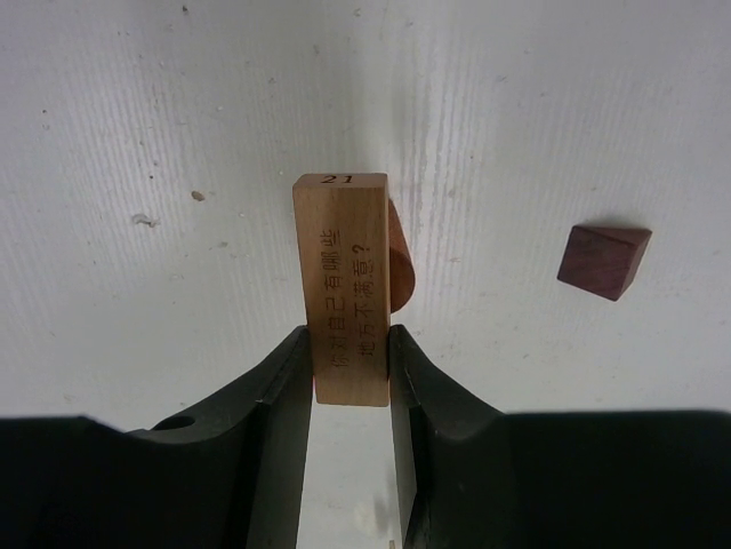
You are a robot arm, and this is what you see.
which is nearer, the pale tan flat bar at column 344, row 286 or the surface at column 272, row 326 pale tan flat bar at column 344, row 286
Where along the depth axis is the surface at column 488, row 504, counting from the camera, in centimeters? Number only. 3.5
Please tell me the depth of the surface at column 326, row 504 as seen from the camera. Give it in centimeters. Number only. 30.1
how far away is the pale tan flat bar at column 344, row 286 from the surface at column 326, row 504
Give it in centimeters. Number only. 22.8
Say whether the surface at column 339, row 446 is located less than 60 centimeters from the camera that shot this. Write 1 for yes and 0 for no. 1
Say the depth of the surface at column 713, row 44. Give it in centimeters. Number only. 17.8
